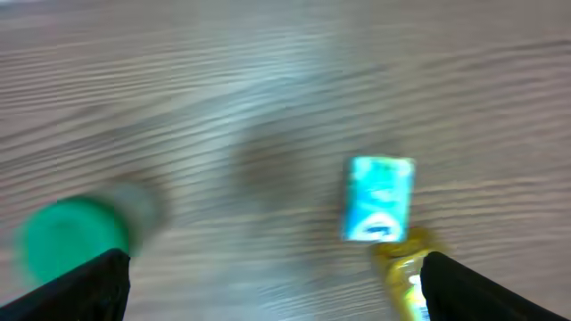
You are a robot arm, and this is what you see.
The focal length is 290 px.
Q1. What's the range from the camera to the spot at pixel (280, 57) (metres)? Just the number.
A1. 0.253

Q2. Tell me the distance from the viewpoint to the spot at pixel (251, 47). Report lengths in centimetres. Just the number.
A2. 25.2

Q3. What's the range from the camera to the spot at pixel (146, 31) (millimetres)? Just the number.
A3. 247

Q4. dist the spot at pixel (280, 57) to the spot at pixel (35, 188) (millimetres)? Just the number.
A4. 251

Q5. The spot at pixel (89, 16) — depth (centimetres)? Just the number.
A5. 24.4

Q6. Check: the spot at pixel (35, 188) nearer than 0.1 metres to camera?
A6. no

